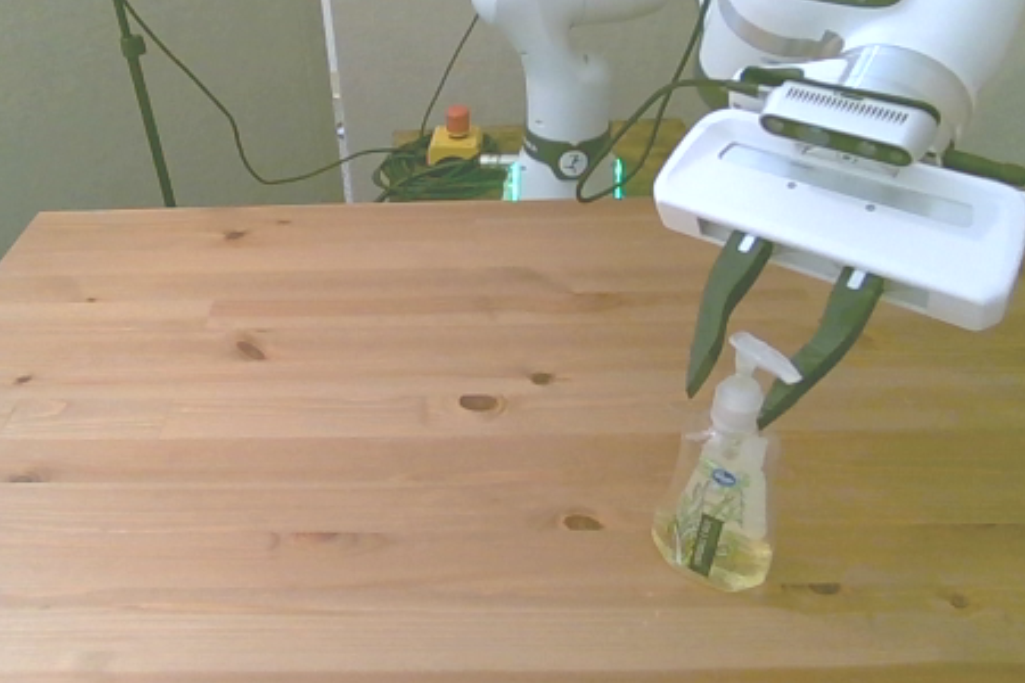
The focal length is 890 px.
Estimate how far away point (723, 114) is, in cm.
55.3
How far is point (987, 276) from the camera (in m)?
0.447
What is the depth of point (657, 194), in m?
0.553
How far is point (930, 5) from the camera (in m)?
0.514
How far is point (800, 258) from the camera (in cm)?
52.4
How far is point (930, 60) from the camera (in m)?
0.500
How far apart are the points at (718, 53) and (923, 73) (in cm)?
14.6
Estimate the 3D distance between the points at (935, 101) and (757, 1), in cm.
11.9
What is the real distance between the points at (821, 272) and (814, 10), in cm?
15.6
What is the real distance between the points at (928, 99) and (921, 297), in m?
0.109
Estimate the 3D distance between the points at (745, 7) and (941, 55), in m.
0.114
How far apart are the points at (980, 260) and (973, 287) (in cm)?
1.6
